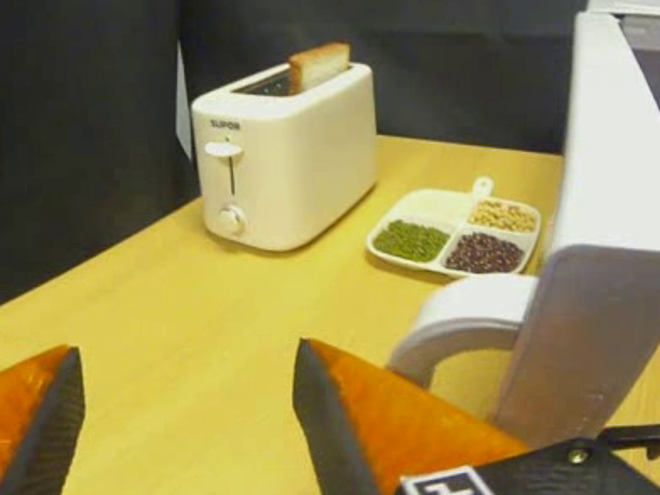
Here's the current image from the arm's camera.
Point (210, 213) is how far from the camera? 511 millimetres.
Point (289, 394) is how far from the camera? 358 millimetres.
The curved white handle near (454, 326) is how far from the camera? 131 millimetres.
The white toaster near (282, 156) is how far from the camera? 452 millimetres.
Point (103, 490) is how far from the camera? 277 millimetres.
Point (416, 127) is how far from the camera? 806 millimetres.
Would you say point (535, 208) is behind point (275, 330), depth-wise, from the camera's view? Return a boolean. True
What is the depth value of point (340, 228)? 557 millimetres.
